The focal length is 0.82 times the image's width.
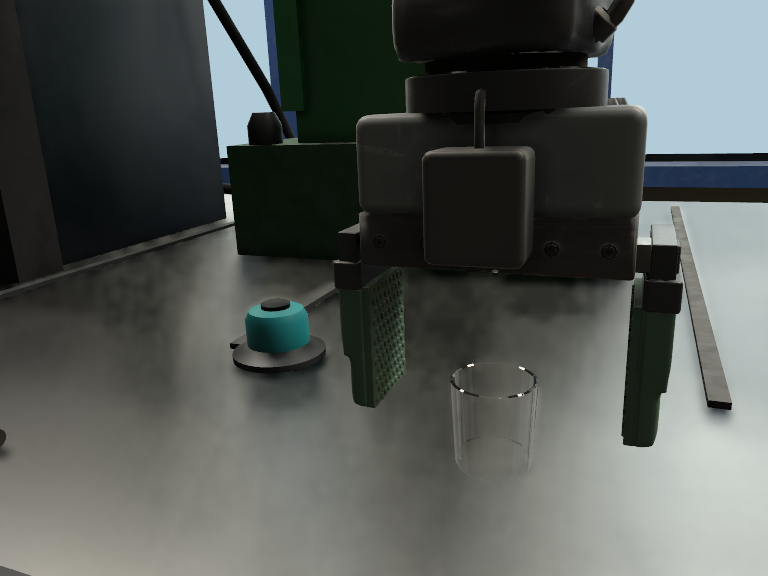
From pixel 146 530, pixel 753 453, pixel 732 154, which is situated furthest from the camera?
pixel 732 154

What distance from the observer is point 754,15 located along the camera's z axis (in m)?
2.048

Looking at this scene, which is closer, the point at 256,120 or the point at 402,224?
the point at 402,224

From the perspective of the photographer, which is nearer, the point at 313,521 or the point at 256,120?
the point at 313,521

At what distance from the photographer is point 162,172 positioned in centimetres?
124.5

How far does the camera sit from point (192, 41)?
1300 mm

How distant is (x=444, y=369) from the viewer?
57.4cm

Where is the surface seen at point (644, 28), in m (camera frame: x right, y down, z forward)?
(0.894, -0.891, 2.172)

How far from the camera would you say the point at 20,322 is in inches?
29.85

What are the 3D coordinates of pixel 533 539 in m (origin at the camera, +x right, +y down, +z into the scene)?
(0.082, 0.138, 0.347)

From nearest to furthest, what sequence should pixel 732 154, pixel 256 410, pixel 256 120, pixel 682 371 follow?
pixel 256 410 < pixel 682 371 < pixel 256 120 < pixel 732 154

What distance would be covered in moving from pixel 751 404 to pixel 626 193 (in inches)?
14.93

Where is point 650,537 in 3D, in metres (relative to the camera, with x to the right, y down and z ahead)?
(0.145, 0.136, 0.345)

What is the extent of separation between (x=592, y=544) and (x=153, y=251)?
0.963 metres

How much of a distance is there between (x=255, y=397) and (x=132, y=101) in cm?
84.0

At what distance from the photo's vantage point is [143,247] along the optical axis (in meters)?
1.163

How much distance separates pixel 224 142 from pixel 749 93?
83.40 inches

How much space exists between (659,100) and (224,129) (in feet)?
6.013

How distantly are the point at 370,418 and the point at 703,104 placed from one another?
84.18 inches

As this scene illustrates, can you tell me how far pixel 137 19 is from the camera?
45.60 inches

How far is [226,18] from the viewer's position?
128.2 cm

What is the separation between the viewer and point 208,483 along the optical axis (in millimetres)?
412

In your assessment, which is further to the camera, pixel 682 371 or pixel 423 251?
pixel 682 371
